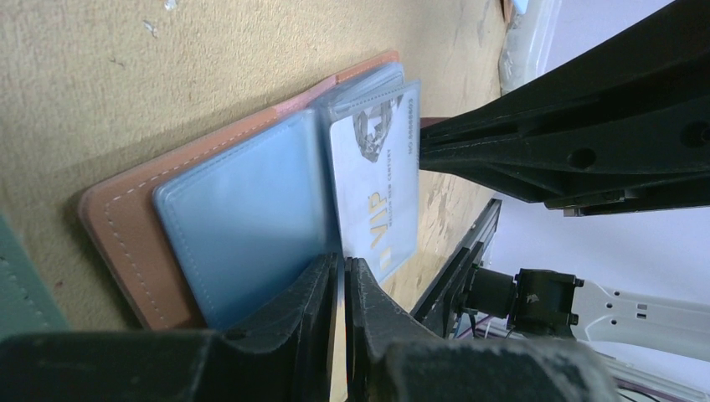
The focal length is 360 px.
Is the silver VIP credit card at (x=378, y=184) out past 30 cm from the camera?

No

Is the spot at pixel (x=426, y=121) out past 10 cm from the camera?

Yes

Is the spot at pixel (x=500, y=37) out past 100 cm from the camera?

No

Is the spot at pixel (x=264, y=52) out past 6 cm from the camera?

Yes

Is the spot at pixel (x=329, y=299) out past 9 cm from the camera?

Yes

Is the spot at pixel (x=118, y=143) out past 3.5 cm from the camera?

Yes

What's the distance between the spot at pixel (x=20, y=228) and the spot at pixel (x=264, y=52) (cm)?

~7.5 cm

